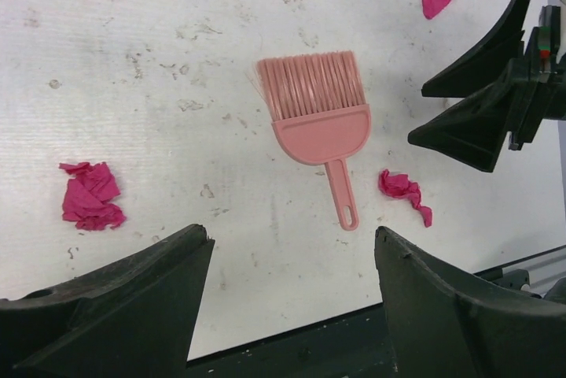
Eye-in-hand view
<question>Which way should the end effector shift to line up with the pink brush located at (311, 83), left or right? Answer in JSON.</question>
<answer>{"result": "right"}</answer>
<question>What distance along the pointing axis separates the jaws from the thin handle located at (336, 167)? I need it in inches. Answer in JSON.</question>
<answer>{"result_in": 7.1}</answer>
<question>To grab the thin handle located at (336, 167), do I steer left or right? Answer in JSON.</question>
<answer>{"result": "right"}</answer>
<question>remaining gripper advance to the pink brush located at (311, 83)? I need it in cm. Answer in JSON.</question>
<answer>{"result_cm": 24.0}</answer>
